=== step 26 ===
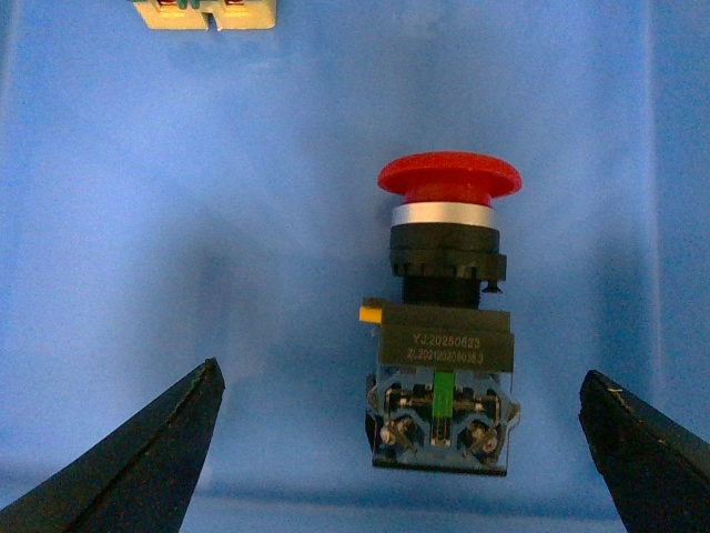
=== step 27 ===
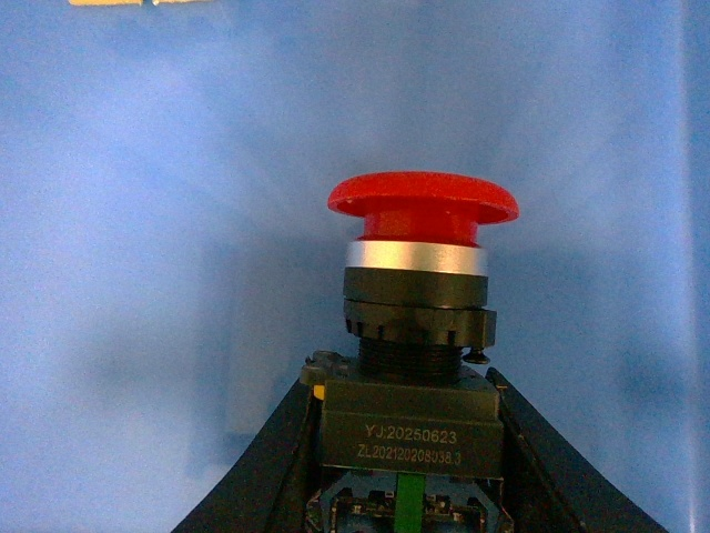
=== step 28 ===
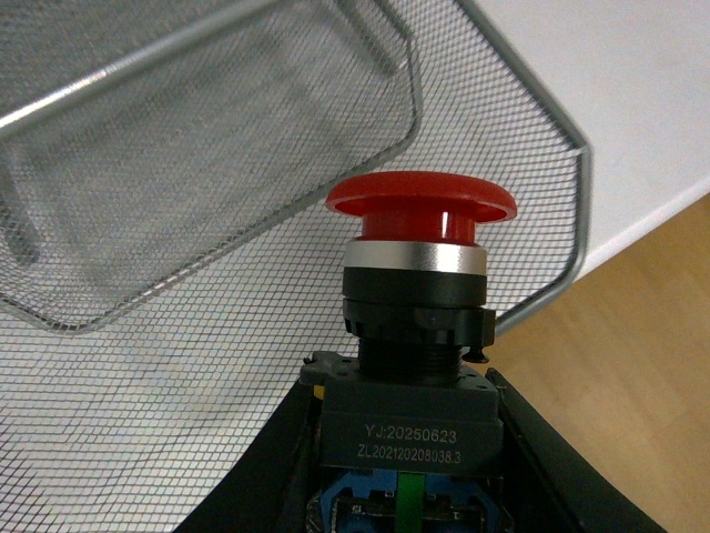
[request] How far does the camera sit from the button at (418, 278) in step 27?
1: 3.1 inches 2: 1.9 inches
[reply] 1: 3.1 inches
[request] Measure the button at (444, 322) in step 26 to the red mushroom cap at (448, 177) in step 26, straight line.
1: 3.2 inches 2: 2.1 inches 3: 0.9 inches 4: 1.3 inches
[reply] 4: 1.3 inches
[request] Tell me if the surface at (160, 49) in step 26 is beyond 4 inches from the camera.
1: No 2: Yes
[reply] 2: Yes
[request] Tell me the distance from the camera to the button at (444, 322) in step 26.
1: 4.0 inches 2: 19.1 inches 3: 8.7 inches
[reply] 1: 4.0 inches
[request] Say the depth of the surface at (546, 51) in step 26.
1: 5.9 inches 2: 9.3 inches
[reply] 1: 5.9 inches
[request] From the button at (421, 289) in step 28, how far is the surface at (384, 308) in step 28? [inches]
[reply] 0.3 inches
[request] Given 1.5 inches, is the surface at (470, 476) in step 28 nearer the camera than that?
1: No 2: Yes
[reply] 1: No
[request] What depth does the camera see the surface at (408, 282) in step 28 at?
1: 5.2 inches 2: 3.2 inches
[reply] 2: 3.2 inches
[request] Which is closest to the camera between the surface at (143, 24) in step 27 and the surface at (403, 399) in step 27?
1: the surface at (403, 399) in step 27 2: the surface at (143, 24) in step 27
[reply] 1: the surface at (403, 399) in step 27
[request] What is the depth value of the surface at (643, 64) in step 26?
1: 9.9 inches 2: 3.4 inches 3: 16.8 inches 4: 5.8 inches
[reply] 4: 5.8 inches
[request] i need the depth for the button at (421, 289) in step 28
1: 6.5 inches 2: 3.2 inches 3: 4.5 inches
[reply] 2: 3.2 inches
